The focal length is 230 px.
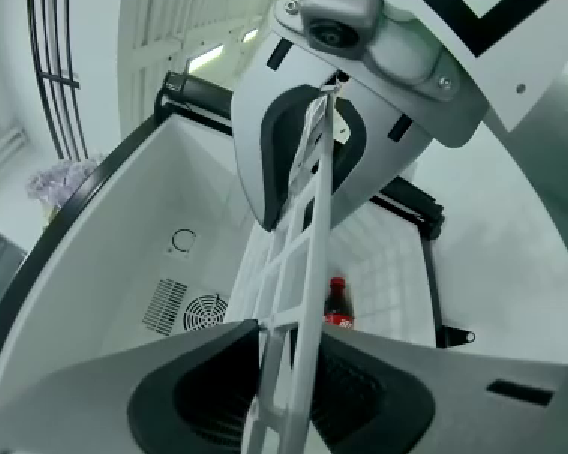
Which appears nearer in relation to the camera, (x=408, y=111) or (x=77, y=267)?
(x=408, y=111)

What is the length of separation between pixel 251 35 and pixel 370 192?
6.080 m

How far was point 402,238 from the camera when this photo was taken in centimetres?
35.3

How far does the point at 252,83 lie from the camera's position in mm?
99

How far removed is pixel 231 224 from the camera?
421mm

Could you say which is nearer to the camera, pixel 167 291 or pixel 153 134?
pixel 153 134

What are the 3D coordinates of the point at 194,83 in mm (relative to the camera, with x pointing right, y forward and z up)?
(-114, 245, 184)

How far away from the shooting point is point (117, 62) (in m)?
1.328

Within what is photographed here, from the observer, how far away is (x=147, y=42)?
1703mm

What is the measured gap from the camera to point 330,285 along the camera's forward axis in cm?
44.4

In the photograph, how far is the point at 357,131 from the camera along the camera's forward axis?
102 millimetres

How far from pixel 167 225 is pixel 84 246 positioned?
232 mm

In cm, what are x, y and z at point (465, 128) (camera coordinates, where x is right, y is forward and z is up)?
(8.0, 7.9, 4.2)

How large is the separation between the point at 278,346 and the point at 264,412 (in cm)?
3.2

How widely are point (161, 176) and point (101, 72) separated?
7.339ft

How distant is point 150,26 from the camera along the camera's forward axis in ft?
5.188

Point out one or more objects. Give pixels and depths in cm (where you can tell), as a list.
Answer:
- red-capped bottle [337,301]: 40.6 cm
- shelf [303,238]

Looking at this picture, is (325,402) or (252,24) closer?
(325,402)
